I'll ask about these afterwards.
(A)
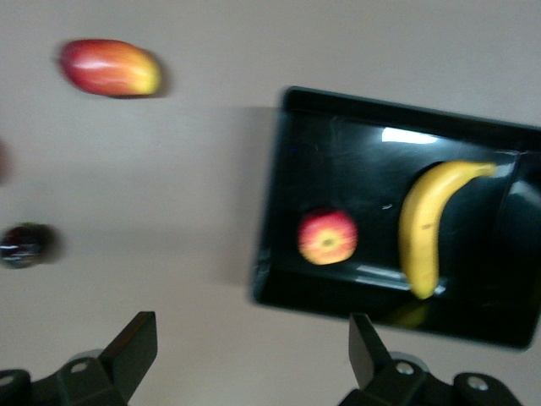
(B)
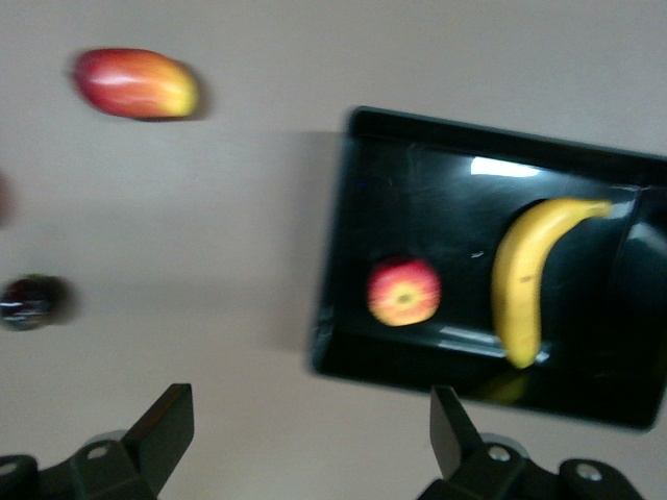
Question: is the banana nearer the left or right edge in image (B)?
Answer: right

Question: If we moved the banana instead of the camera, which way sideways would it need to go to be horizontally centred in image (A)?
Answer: left

